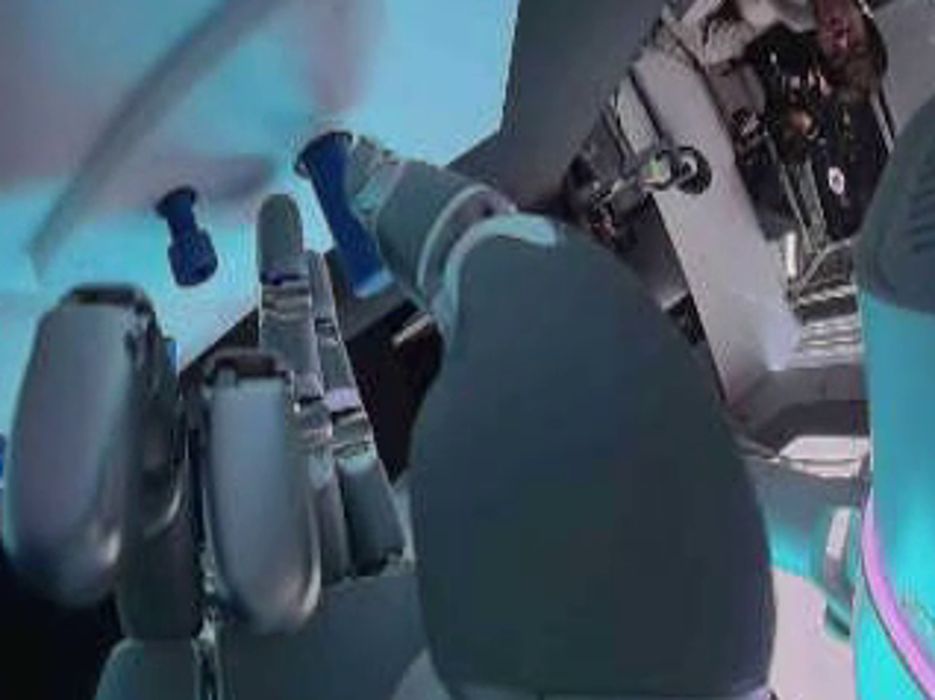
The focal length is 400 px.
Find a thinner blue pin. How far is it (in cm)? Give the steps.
Position in the image: (192, 260)
Edge pixels: (171, 193), (200, 280)
Size in pixels = √((200 − 171)² + (280 − 193)²) = 92 px
Actual size ≈ 2.2 cm
Distance from the camera = focal length × actual size ÷ size in pixels = 400 × 2.2 ÷ 92 = 9.6 cm
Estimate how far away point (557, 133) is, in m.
0.30
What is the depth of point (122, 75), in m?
0.06
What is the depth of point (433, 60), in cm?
12.7
